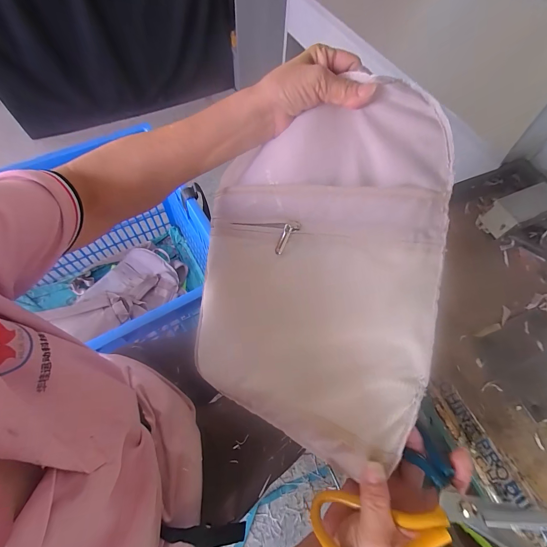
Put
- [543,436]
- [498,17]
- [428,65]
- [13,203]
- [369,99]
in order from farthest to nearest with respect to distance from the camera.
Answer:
[428,65]
[498,17]
[543,436]
[369,99]
[13,203]

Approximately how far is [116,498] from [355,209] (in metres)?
0.315

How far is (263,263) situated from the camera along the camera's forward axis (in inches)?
12.24

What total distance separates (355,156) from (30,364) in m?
0.322

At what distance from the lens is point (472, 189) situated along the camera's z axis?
467 mm

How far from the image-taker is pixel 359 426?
26.3 centimetres

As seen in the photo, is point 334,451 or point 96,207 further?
point 96,207

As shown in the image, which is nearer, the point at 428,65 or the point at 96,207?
the point at 96,207

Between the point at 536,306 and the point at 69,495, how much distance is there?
521 mm

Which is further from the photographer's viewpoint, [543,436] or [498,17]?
[498,17]

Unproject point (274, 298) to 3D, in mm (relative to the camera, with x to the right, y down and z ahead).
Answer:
(0, 28, 309)

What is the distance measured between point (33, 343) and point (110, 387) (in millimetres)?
92

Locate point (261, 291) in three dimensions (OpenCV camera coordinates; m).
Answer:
(-0.014, 0.020, 0.317)

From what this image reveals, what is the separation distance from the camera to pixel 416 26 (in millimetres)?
1407

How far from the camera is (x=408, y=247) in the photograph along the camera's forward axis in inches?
10.13

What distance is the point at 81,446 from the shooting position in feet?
0.738

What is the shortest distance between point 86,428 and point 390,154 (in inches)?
14.03

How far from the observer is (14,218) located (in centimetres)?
22.9

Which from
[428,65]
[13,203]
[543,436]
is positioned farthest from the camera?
[428,65]

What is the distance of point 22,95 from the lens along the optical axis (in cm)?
144.9

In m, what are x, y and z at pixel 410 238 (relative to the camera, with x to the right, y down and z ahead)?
(0.117, -0.029, 0.256)

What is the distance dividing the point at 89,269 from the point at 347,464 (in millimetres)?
1296

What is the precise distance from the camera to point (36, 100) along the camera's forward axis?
1483 millimetres
